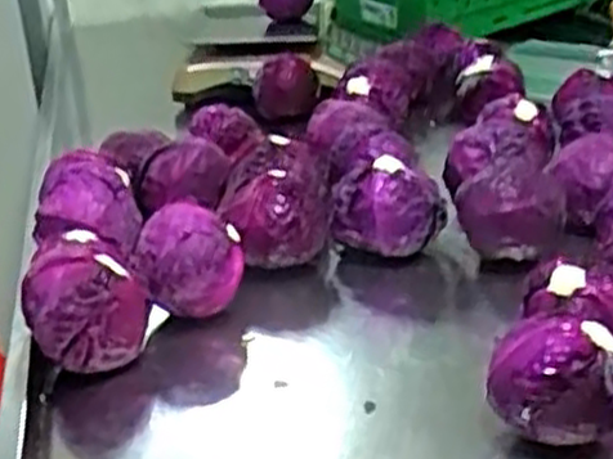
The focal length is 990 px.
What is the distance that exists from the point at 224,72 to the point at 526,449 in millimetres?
921

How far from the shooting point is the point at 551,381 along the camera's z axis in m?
0.696

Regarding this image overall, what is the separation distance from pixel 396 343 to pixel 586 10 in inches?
47.85

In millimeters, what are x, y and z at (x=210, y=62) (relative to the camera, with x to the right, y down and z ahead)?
(-149, -259, 1540)

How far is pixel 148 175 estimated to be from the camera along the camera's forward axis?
1101 mm

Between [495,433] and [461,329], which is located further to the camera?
[461,329]

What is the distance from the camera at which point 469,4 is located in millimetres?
1816

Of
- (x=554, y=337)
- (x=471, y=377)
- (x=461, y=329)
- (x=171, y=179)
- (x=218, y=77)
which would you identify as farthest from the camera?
(x=218, y=77)

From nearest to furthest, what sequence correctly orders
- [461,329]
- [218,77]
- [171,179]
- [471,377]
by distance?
[471,377]
[461,329]
[171,179]
[218,77]

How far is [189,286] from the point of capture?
88.7 centimetres

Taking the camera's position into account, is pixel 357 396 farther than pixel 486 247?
No

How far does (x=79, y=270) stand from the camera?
833 millimetres

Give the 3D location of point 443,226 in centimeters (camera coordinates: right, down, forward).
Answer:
(14.4, -0.3, 104.4)

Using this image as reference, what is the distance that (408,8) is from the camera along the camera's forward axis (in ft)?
5.548

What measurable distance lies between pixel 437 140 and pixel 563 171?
0.992ft

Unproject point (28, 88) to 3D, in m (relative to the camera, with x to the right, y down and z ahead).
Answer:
(-0.483, -0.247, 1.720)

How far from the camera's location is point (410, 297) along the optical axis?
1.037m

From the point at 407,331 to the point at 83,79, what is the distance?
1.270 meters

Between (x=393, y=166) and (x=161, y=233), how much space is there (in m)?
0.255

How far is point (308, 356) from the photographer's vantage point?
879 mm

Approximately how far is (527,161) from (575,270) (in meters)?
0.235

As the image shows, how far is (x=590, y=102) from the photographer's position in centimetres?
118.6

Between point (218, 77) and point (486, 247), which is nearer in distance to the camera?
point (486, 247)
